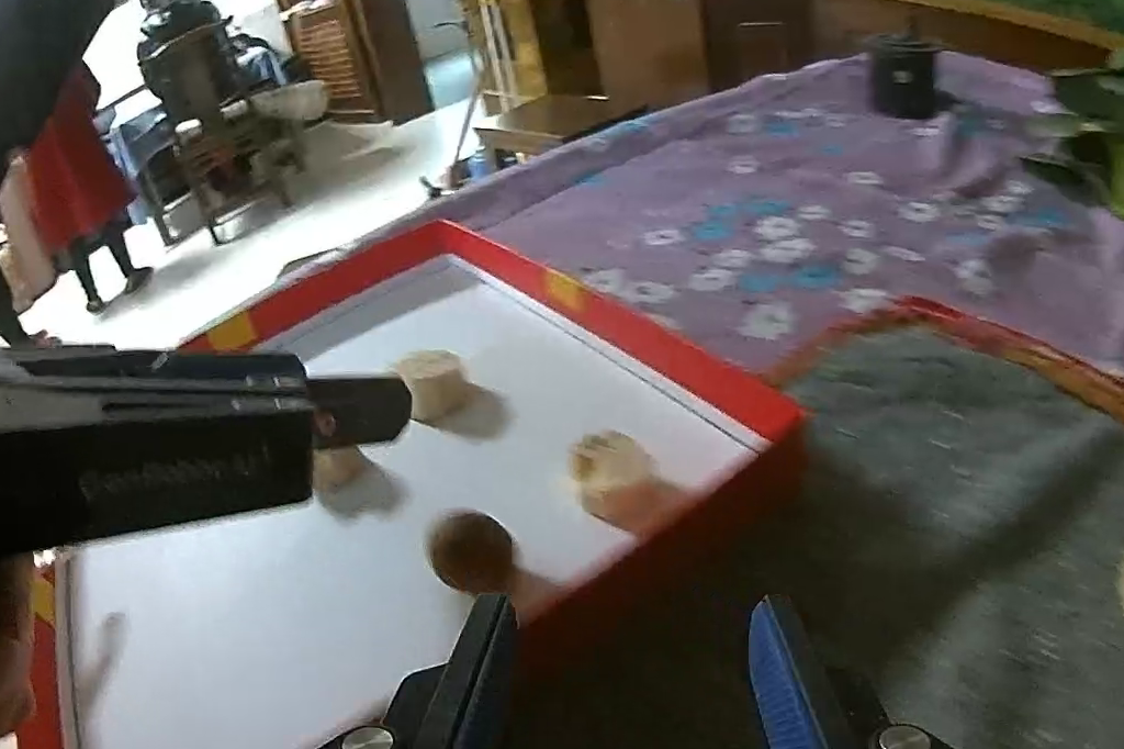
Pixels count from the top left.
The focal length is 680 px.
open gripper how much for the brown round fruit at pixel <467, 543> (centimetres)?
2.4cm
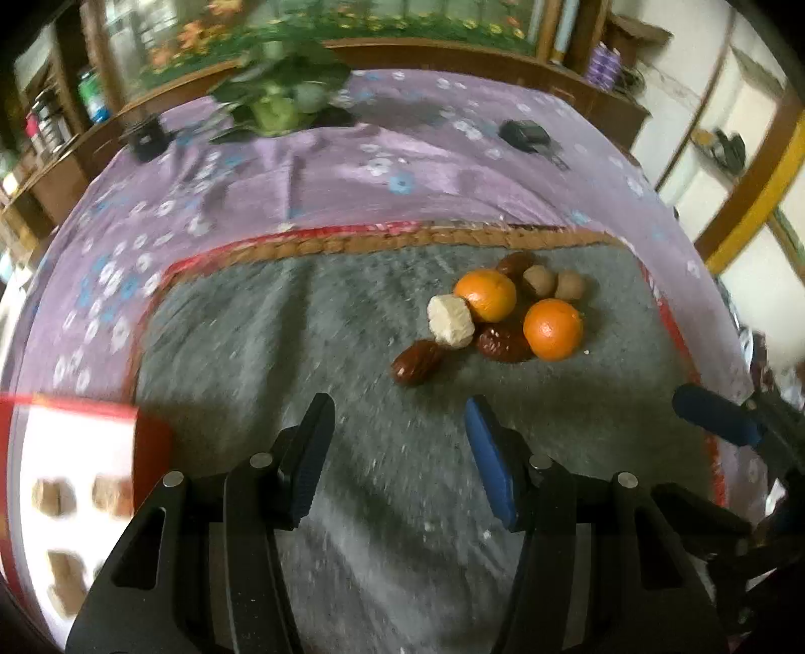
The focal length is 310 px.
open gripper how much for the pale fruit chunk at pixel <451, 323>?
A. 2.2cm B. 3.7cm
A
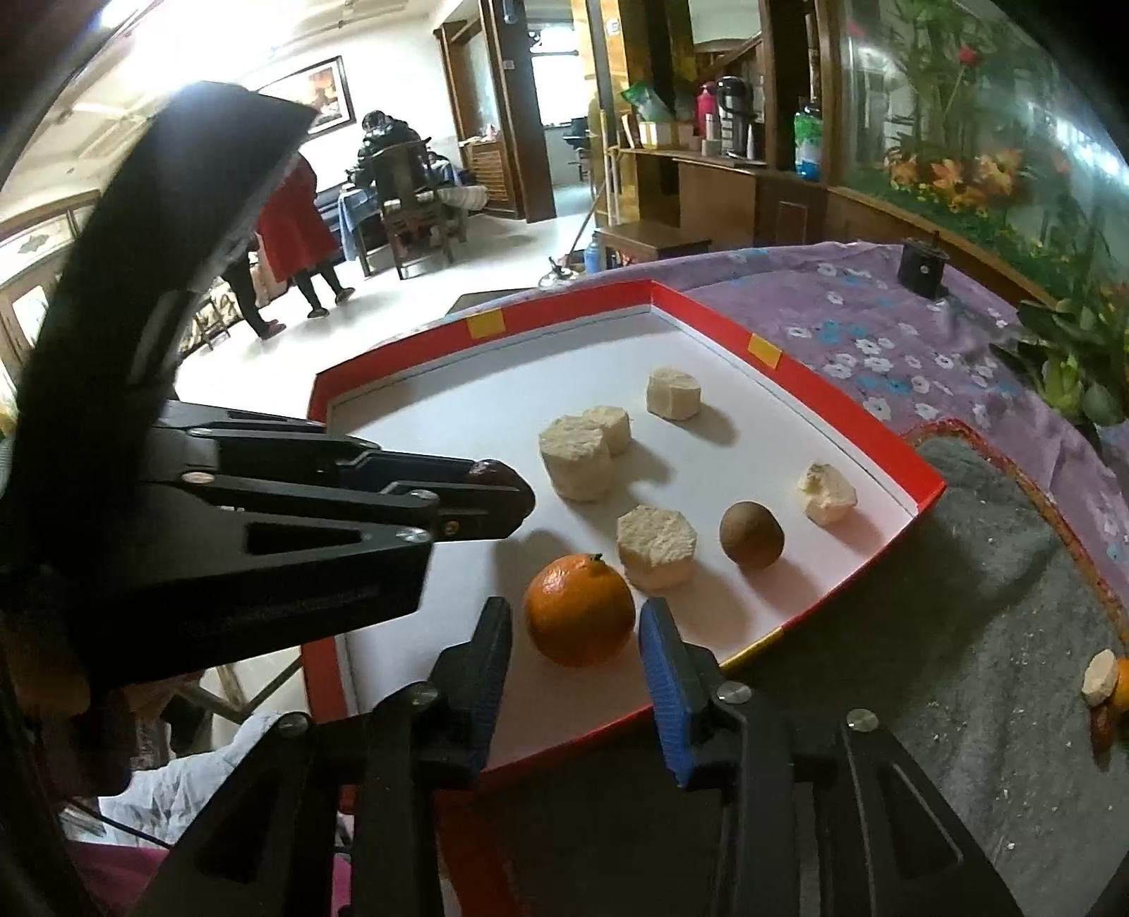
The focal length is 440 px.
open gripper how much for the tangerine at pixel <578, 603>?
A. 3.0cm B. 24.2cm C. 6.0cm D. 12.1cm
A
